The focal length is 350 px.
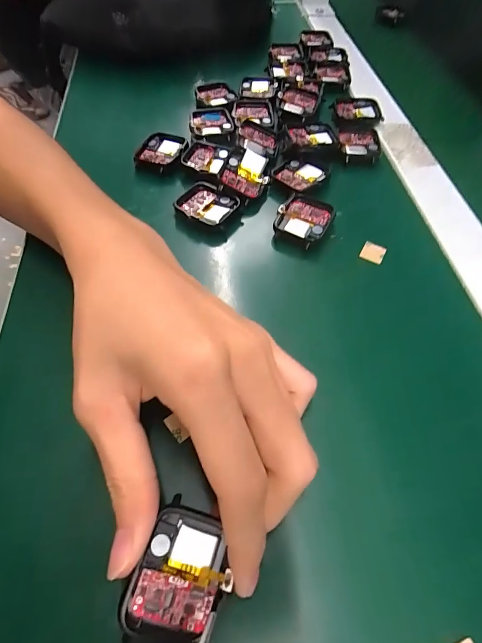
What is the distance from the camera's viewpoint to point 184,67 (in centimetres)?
40.0

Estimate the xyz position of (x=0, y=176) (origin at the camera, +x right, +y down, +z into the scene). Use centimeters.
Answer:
(-15.4, -9.3, 22.4)

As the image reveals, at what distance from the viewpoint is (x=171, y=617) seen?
130 mm

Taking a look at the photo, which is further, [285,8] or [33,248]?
[285,8]

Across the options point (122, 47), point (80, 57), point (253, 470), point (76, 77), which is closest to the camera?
point (253, 470)

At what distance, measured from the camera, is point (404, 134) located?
12.77 inches

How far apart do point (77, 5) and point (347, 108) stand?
324 mm

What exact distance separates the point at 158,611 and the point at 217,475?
5.8 centimetres

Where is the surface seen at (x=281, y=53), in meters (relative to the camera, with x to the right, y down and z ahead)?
(0.046, -0.298, 0.389)

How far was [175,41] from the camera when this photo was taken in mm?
379

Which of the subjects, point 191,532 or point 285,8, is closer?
point 191,532

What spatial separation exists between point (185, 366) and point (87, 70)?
20.19 inches

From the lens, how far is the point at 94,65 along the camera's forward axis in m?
0.440

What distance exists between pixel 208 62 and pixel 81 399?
42.4cm

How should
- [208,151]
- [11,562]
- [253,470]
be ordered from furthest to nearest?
1. [208,151]
2. [11,562]
3. [253,470]

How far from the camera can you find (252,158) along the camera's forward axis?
28.1cm

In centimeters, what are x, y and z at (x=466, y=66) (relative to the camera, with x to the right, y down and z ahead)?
(58.1, -65.8, 90.1)

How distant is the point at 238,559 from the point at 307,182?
0.252 m

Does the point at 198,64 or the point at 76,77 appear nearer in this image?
the point at 198,64

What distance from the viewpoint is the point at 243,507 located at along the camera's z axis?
0.125m

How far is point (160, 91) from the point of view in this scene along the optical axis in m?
0.438

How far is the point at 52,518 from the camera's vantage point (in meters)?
0.171

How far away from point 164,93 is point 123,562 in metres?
0.488
